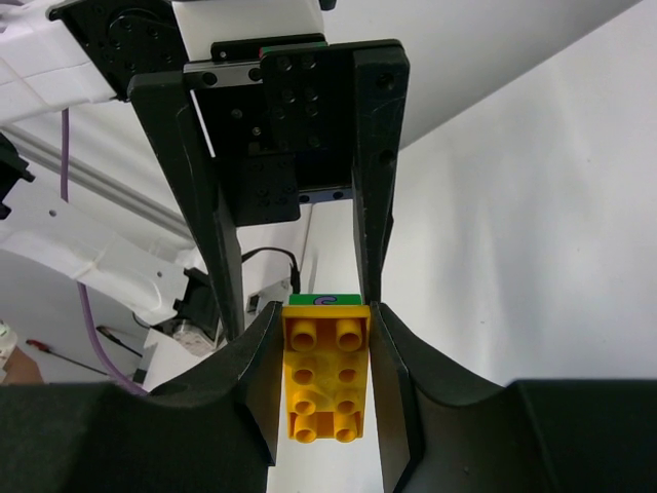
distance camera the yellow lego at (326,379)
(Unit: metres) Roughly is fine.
~0.15 metres
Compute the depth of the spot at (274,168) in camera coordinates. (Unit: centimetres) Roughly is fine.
~20 centimetres
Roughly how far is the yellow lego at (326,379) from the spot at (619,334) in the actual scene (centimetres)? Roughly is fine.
~23 centimetres
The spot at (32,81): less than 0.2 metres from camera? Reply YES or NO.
NO
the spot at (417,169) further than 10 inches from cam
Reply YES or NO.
YES
